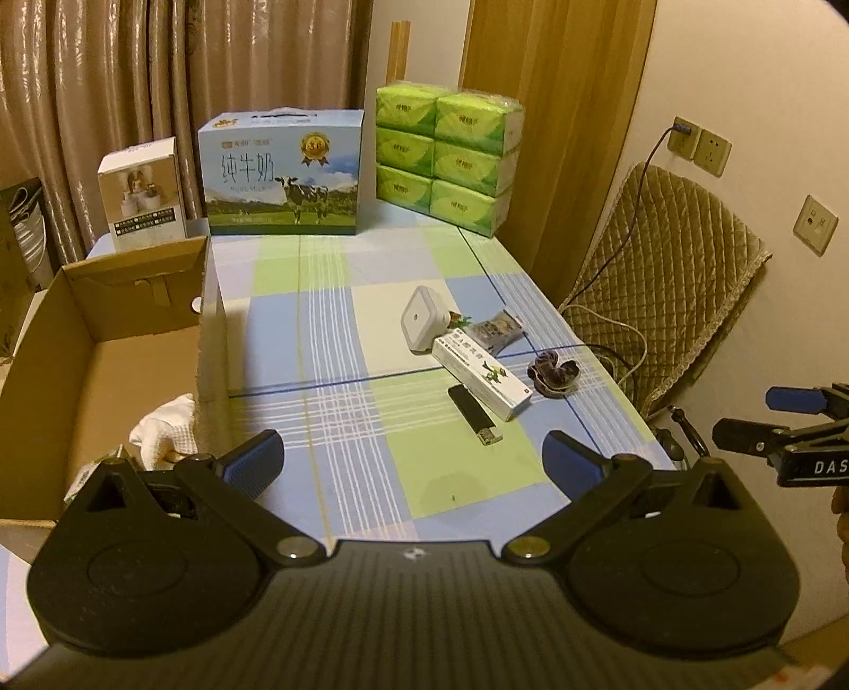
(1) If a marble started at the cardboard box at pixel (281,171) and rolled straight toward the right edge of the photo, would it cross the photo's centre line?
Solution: yes
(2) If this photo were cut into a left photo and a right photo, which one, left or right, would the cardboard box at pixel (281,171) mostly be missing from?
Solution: right
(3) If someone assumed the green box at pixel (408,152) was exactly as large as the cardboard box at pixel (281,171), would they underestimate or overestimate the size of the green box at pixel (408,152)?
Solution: overestimate
